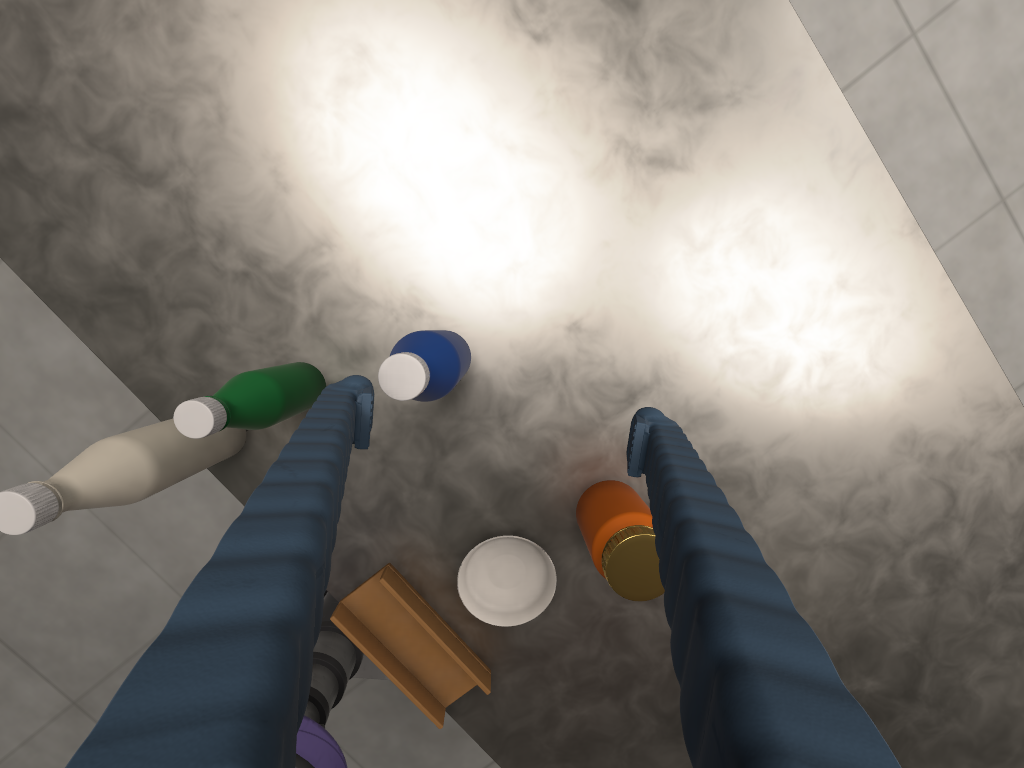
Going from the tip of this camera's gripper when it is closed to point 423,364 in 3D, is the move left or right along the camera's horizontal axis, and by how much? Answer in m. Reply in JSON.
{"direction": "left", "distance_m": 0.057}

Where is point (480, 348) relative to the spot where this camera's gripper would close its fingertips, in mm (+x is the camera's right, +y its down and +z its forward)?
(-33, -73, 195)

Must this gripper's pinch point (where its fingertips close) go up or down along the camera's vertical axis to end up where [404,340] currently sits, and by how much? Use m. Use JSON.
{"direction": "up", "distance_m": 0.066}

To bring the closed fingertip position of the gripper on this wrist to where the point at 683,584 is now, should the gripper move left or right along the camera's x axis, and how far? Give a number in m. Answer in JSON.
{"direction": "right", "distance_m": 0.053}

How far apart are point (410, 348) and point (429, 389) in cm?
3.7

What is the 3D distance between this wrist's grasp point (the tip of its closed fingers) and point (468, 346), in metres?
0.203

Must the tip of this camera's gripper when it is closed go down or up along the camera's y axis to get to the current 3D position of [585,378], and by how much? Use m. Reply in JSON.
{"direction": "up", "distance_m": 0.036}

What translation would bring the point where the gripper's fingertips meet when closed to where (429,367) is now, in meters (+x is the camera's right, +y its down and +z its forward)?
(-0.058, -0.042, 0.009)

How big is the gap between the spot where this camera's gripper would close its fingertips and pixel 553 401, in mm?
217

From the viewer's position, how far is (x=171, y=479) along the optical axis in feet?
1.276

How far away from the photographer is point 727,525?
12.7cm

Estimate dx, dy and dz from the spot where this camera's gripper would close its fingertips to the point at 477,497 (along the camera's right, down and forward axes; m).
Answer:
(-0.039, 0.123, 0.224)

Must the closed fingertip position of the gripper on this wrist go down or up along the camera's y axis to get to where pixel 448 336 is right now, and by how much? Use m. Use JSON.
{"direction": "up", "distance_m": 0.075}

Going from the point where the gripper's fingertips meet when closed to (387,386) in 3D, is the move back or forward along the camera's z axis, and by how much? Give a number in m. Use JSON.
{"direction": "back", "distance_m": 0.023}

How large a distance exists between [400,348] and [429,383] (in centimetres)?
4.2

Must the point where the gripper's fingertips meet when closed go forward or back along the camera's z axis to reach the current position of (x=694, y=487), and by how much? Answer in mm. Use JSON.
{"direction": "back", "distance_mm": 145}

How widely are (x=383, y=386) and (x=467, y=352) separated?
179 millimetres

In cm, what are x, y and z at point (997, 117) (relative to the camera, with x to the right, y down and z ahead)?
(153.1, -84.1, 124.3)

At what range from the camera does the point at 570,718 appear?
0.583 m

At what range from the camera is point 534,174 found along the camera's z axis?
0.468m
